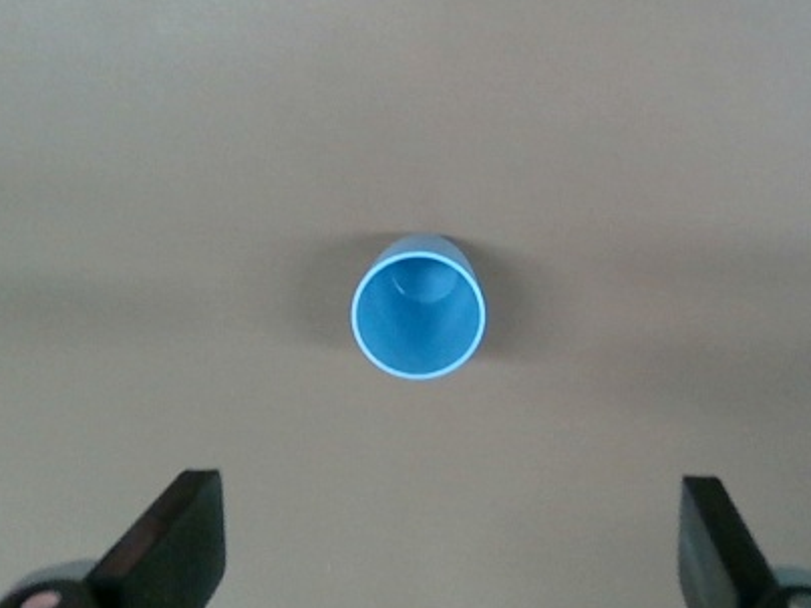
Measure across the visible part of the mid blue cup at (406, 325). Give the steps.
True size: about 8.4 cm
Edge pixels: (371, 361), (470, 261)
Size in the image = sqrt((470 - 371)^2 + (361 - 261)^2) = 141 px
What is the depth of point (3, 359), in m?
0.563
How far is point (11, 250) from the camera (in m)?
0.548
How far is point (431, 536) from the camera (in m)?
0.599
